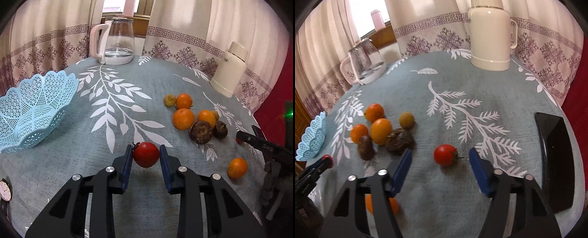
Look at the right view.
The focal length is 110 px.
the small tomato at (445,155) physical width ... 2.8 centimeters
